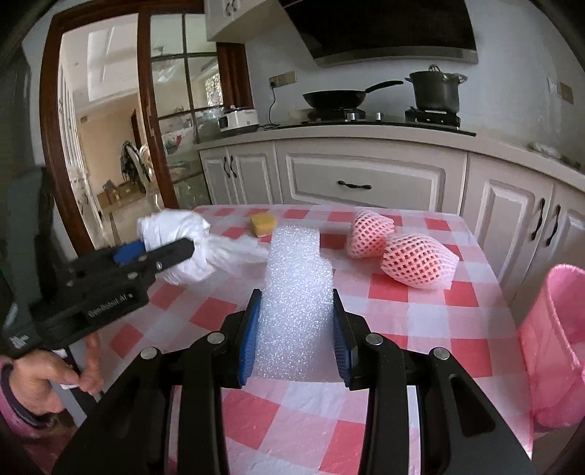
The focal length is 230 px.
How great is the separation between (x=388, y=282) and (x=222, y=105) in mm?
1887

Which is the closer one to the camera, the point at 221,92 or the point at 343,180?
the point at 343,180

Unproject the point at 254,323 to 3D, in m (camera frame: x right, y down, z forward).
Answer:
(-0.018, 0.036, 0.093)

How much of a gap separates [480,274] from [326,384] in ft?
0.999

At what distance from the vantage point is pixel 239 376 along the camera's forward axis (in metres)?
0.065

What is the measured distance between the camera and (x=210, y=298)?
1.068 ft

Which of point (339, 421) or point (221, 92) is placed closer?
point (339, 421)

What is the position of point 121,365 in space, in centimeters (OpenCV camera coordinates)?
(-24.3, 17.5, 21.0)

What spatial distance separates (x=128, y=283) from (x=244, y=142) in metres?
1.068

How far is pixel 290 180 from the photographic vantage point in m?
0.949

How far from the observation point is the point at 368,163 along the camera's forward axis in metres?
0.674

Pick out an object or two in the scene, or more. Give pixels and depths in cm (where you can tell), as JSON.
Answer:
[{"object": "white foam sheet", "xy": [296, 289], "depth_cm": 10.7}, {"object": "pink bin", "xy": [559, 347]}]

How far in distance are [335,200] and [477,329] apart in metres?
0.696

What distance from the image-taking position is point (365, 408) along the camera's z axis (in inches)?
6.40

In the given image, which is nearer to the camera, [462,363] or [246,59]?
[462,363]

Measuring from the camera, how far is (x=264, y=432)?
153 mm

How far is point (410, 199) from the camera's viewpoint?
2.062ft

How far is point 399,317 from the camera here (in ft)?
0.824
